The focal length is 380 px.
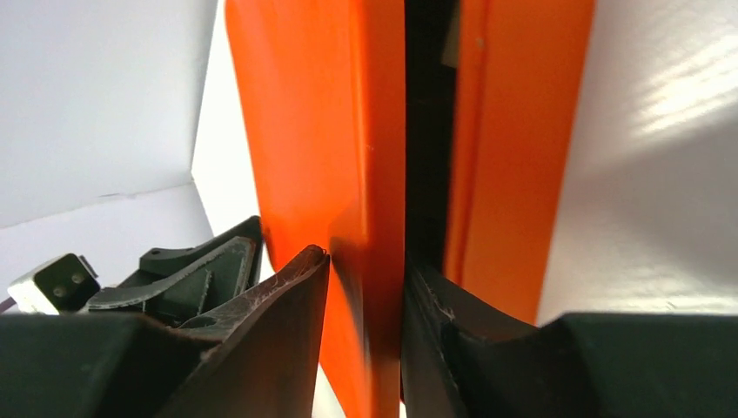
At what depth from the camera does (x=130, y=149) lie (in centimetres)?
65.8

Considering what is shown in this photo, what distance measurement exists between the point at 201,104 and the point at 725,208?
0.65 metres

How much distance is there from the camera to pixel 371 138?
3.47 inches

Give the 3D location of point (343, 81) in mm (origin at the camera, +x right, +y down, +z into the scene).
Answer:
(-6, -31, 93)

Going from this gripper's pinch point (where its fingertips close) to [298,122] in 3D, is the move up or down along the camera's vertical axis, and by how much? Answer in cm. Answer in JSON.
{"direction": "up", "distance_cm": 5.1}

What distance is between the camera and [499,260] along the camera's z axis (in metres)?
0.14

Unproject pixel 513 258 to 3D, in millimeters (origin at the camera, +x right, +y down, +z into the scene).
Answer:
(55, 19, 139)

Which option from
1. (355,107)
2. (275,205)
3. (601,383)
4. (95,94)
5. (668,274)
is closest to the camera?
(601,383)

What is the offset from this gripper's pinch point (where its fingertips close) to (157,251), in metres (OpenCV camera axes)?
(-0.186, 0.021, 0.188)

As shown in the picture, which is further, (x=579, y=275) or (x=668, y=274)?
(x=579, y=275)

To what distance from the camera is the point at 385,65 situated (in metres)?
0.08

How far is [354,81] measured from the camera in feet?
0.28

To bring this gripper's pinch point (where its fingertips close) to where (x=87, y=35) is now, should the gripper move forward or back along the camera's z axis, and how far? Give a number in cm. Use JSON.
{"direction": "forward", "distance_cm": 25.5}

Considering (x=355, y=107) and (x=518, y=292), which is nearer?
(x=355, y=107)

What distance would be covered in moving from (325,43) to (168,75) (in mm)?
509

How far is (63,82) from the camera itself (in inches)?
17.78

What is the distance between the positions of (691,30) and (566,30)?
0.100ft

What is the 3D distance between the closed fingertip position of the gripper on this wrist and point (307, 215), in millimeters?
27

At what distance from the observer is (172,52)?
47.8cm

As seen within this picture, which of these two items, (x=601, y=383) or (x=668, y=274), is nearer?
(x=601, y=383)

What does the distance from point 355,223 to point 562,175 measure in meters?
0.09

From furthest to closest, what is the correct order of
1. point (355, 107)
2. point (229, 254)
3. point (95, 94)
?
1. point (95, 94)
2. point (229, 254)
3. point (355, 107)

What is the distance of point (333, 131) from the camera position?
108mm

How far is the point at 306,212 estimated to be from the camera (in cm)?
15.7

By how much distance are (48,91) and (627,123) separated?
593 millimetres

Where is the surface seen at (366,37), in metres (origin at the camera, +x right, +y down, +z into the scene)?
(0.000, -0.036, 0.080)

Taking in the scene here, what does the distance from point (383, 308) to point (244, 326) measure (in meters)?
0.05
